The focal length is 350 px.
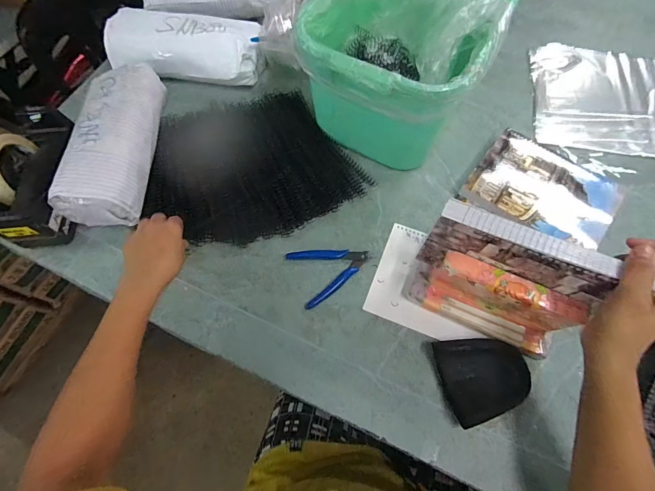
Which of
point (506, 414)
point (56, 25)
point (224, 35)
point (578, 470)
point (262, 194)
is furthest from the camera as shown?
point (56, 25)

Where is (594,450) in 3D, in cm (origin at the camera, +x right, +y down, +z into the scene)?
(25.8, 19.8, 33.9)

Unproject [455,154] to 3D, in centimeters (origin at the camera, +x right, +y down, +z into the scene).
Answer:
(21.7, -15.4, 59.5)

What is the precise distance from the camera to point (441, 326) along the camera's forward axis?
0.483 meters

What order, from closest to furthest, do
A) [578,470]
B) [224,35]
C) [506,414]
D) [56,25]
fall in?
[578,470]
[506,414]
[224,35]
[56,25]

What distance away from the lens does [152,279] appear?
1.302 ft

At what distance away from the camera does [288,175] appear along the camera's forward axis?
545mm

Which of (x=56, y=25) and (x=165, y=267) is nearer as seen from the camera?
(x=165, y=267)

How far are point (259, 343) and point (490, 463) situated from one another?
321mm

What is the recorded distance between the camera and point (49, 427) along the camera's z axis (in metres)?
0.331

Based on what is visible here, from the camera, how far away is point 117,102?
54.0cm

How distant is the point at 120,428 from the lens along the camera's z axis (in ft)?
1.155

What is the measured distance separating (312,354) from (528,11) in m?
0.863

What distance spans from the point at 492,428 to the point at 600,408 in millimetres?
134

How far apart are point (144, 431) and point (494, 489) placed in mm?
1267

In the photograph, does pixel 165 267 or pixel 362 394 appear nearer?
pixel 165 267

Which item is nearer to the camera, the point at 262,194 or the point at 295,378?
the point at 295,378

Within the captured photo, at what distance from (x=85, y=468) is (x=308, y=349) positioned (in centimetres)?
25.4

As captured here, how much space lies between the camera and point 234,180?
0.547 metres

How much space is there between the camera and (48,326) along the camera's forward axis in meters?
1.326

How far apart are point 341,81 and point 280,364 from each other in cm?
37.3

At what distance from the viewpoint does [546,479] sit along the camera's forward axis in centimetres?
41.3

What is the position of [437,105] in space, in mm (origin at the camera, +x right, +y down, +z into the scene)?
(136, -173, 434)
